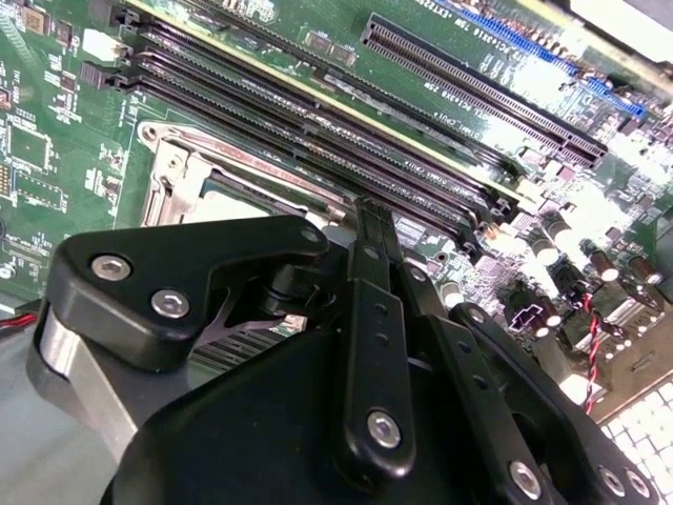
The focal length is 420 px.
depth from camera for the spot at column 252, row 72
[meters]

Approximately 0.140 m.

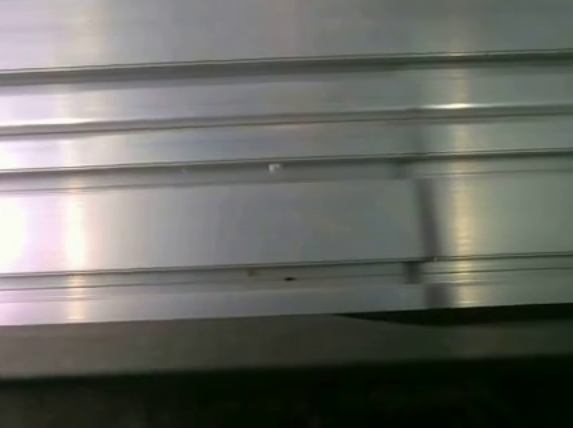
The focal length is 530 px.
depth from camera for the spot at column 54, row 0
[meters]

Approximately 0.216 m.

